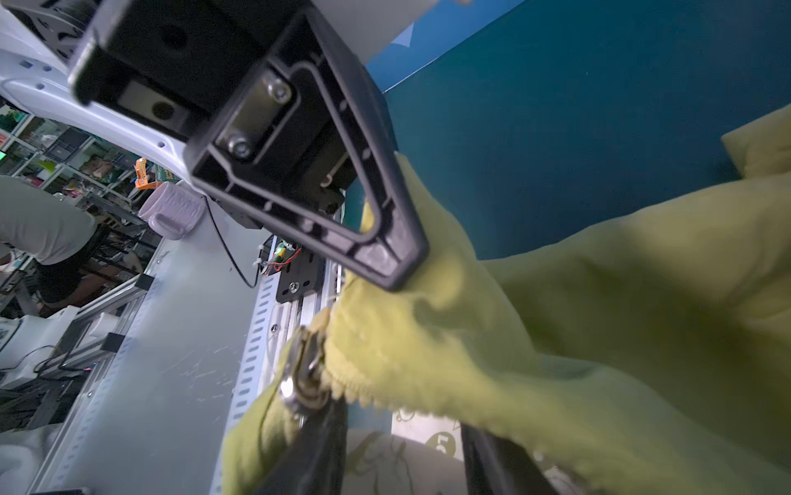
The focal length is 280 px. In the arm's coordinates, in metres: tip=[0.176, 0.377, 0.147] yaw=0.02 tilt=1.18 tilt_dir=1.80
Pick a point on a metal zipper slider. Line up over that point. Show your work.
Metal zipper slider: at (304, 376)
Going straight down, the gripper lands at: (394, 386)
Gap right in the picture ≈ -0.009 m
Gap up in the picture ≈ -0.002 m
Picture right, in the arm's axes = (cos(yaw), sin(yaw)) = (cos(0.02), sin(0.02)) = (1.000, 0.020)
Picture up, in the arm's axes = (-sin(yaw), cos(yaw)) = (-0.020, 1.000)
Move = gap right × picture right + gap up × picture up = -0.009 × (1.000, 0.020) + (-0.002) × (-0.020, 1.000) = (-0.009, -0.002) m
Target = tip + move = (0.176, 0.377) + (-0.009, -0.002) = (0.167, 0.375) m
Distance to move = √((-0.009)² + (-0.002)²) = 0.009 m
Lined up already (within 0.02 m)? 0.009 < 0.02, so yes
